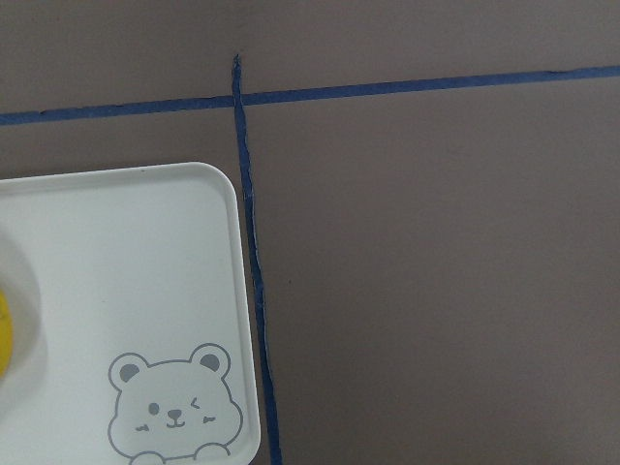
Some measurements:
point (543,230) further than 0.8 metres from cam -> No
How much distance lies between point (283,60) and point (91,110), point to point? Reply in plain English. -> approx 0.170 metres
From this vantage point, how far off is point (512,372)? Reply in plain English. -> About 0.416 metres from the camera.
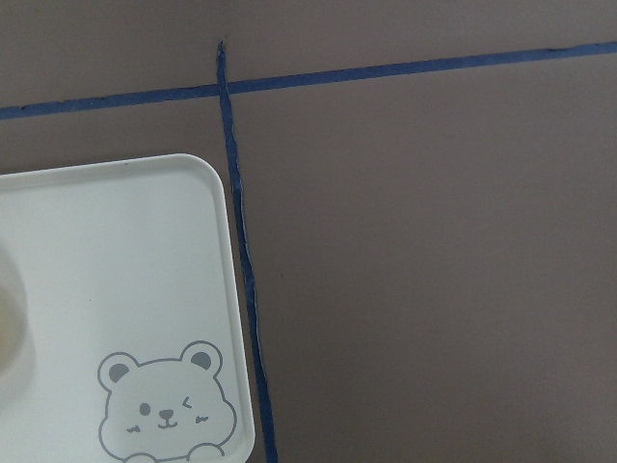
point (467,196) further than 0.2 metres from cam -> Yes
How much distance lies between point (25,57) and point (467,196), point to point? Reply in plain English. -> approx 0.390 metres
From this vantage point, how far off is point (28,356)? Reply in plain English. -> About 0.368 metres from the camera.
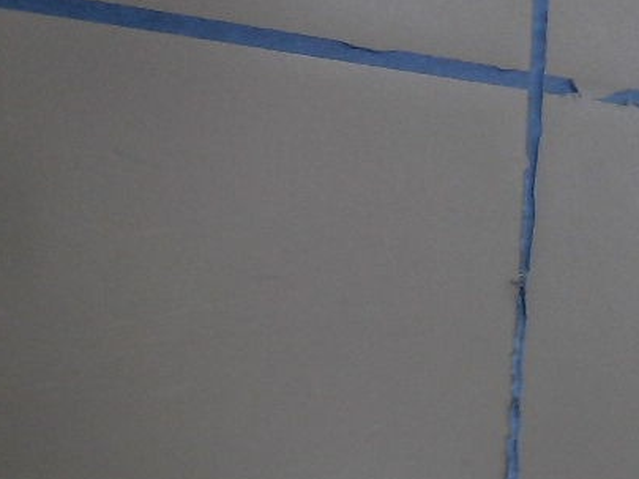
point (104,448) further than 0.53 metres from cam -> No
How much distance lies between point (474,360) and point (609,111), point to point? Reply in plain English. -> approx 0.162 metres
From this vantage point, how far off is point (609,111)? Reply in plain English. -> About 0.419 metres from the camera.
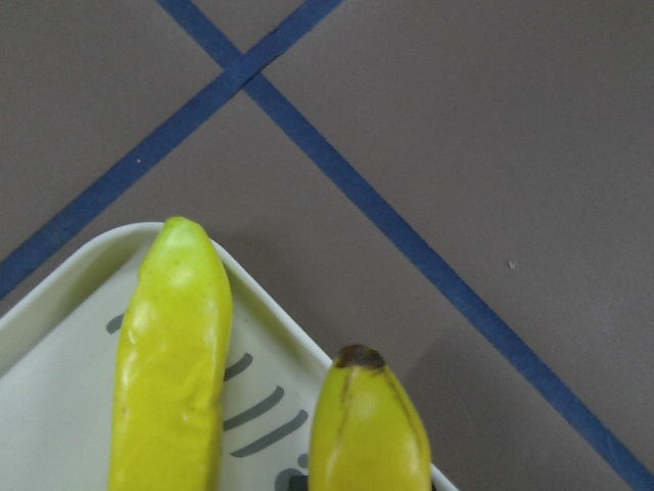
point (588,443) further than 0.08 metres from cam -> Yes
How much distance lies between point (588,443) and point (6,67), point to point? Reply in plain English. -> approx 0.260 metres
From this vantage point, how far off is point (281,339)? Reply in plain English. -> About 0.169 metres from the camera.
